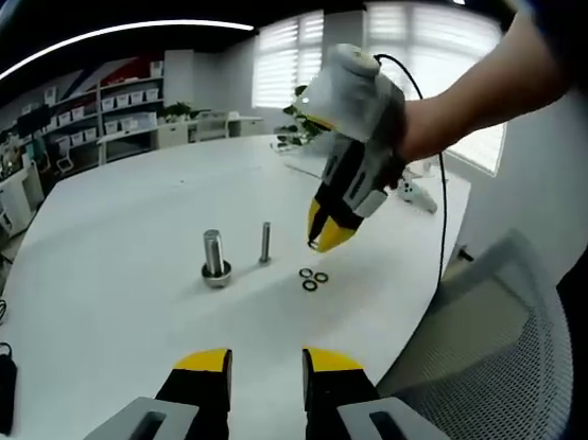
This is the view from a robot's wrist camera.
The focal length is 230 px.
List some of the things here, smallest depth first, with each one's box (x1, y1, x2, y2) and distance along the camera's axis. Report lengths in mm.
- thin silver bolt: [204, 229, 224, 277]; 243 mm
- large silver bolt: [202, 230, 231, 288]; 257 mm
- large silver bolt: [259, 222, 271, 264]; 298 mm
- white game controller: [396, 171, 437, 214]; 530 mm
- white storage bin: [101, 98, 115, 111]; 2948 mm
- white storage bin: [104, 121, 119, 135]; 3246 mm
- white storage bin: [129, 90, 144, 104]; 3247 mm

